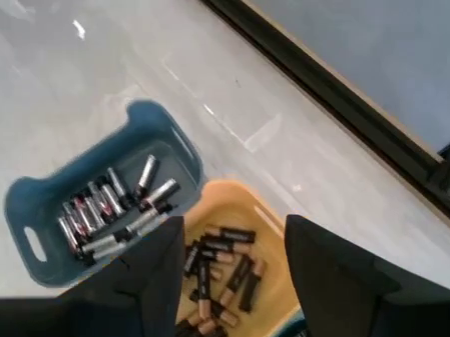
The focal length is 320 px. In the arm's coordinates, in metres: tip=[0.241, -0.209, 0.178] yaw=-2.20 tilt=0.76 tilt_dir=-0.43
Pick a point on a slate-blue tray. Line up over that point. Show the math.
Slate-blue tray: at (91, 216)
Going straight down, the gripper lands at: (253, 278)
Offset right in the picture ≈ -0.146 m
Offset up in the picture ≈ 0.057 m
Picture right, in the arm's axes = (cos(yaw), sin(yaw)) = (cos(-2.20), sin(-2.20)) = (-0.589, -0.808)
Picture up, in the arm's axes = (-sin(yaw), cos(yaw)) = (0.808, -0.589)
Move = offset right × picture right + offset up × picture up = -0.146 × (-0.589, -0.808) + 0.057 × (0.808, -0.589) = (0.132, 0.084) m
New position = tip + move = (0.241, -0.209) + (0.132, 0.084) = (0.373, -0.125) m
Distance to move = √(0.132² + 0.084²) = 0.156 m
Lined up already (within 0.02 m)? 0.156 ≥ 0.02, so no
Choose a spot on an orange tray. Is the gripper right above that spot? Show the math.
Orange tray: at (272, 262)
Going straight down, the gripper lands at: (253, 278)
Offset right in the picture ≈ 0.016 m
Offset up in the picture ≈ 0.013 m
Picture right, in the arm's axes = (cos(yaw), sin(yaw)) = (cos(-2.20), sin(-2.20)) = (-0.589, -0.808)
Picture up, in the arm's axes = (-sin(yaw), cos(yaw)) = (0.808, -0.589)
Move = offset right × picture right + offset up × picture up = 0.016 × (-0.589, -0.808) + 0.013 × (0.808, -0.589) = (0.001, -0.021) m
New position = tip + move = (0.241, -0.209) + (0.001, -0.021) = (0.242, -0.230) m
Distance to move = √(0.001² + (-0.021)²) = 0.021 m
Lined up (within 0.02 m)? 0.021 ≥ 0.02, so no
